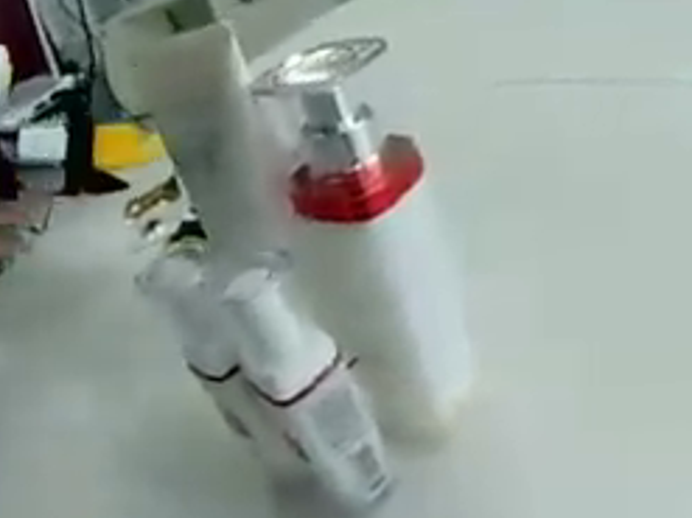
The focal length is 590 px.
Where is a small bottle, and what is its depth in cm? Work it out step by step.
Location: (295, 368)
Opposite edges: (272, 413), (347, 360)
Span in the image = sqrt((347 - 272)^2 + (413 - 360)^2) = 92 px
True span: about 3.1 cm
Distance from the camera = focal length * true span / span in the image = 590 * 3.1 / 92 = 19.9 cm
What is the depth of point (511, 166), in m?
0.42
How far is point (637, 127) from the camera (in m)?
0.42
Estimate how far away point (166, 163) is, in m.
0.63
